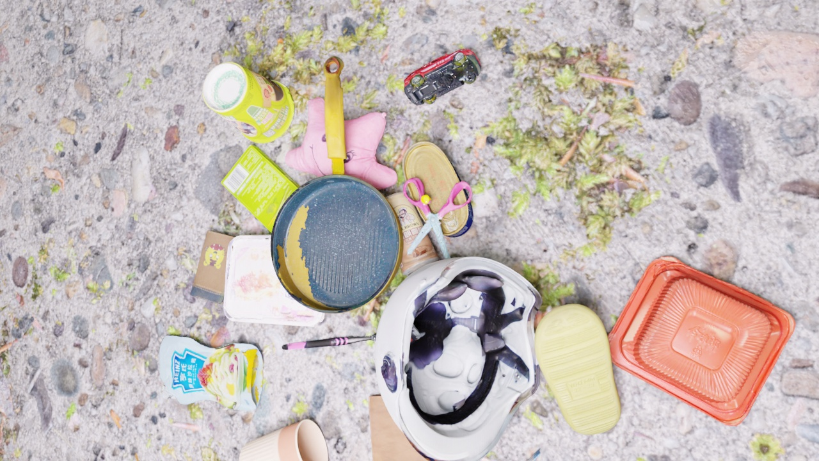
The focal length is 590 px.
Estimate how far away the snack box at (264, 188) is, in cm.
96.9
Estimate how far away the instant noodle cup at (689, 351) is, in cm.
73.4
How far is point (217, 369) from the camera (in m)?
0.941
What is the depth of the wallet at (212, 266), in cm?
97.8
